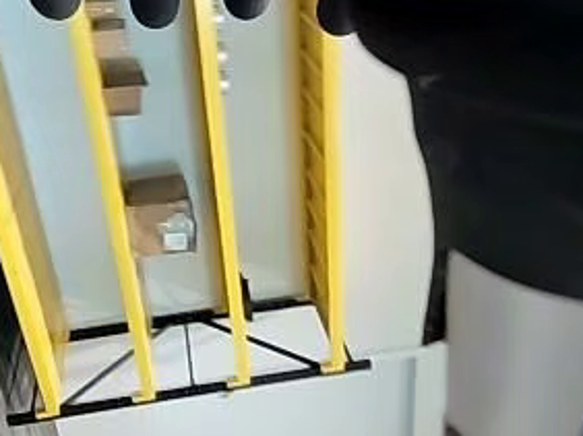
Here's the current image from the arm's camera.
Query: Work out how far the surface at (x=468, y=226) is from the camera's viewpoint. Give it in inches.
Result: Its depth is about 2.8 inches.
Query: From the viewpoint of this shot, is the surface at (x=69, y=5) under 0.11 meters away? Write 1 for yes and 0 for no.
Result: 0
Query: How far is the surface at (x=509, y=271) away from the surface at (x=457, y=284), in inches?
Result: 0.3 inches
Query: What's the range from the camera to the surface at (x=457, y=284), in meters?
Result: Roughly 0.077 meters.
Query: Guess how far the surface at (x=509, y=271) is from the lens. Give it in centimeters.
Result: Depth: 7.0 centimeters.
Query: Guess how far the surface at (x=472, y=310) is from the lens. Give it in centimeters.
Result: Somewhere near 7.6 centimeters.
